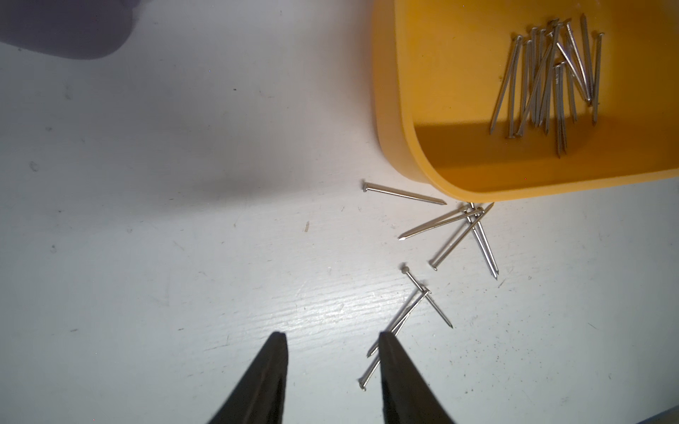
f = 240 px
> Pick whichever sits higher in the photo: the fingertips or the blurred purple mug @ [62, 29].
In the photo, the blurred purple mug @ [62, 29] appears higher than the fingertips.
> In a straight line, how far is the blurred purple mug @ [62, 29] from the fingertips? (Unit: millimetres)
Measured at the fingertips, my distance to the blurred purple mug @ [62, 29] is 170 mm.
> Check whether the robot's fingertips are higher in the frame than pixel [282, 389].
Yes.
